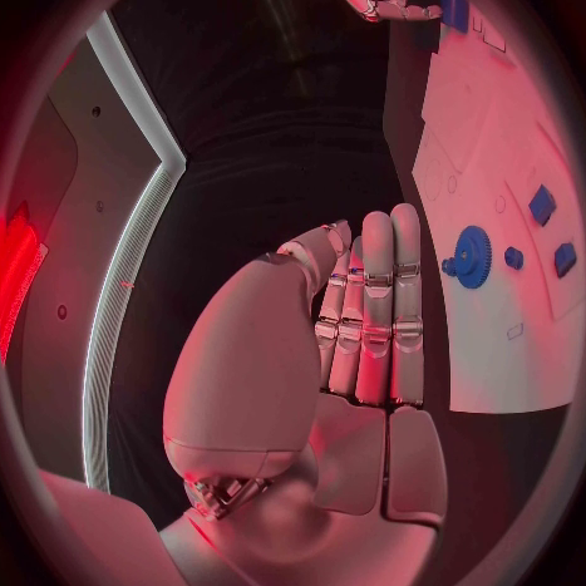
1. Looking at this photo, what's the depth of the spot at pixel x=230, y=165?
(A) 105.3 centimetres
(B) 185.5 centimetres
(A) 105.3 centimetres
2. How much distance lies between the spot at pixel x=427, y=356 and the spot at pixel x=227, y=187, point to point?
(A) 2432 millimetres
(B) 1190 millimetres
(B) 1190 millimetres
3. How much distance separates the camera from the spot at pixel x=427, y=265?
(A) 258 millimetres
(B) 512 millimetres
(A) 258 millimetres
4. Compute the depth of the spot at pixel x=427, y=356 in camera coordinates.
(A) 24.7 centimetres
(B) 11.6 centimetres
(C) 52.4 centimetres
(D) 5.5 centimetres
(A) 24.7 centimetres
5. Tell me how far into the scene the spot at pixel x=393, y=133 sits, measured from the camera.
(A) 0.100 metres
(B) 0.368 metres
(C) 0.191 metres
(B) 0.368 metres
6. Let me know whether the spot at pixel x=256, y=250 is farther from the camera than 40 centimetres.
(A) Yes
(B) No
(A) Yes
